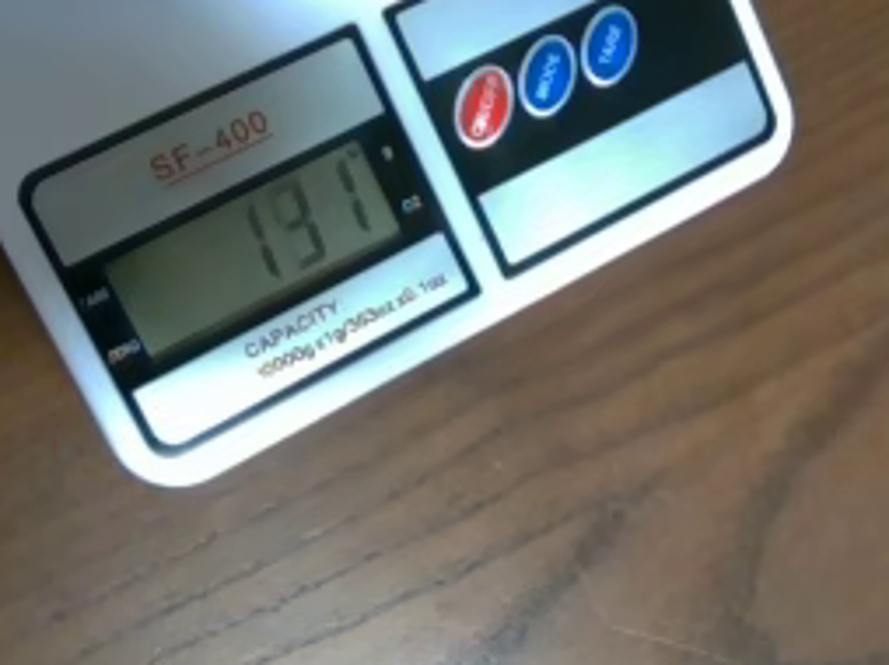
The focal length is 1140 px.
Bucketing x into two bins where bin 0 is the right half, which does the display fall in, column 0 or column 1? Column 1
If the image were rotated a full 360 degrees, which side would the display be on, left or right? Left
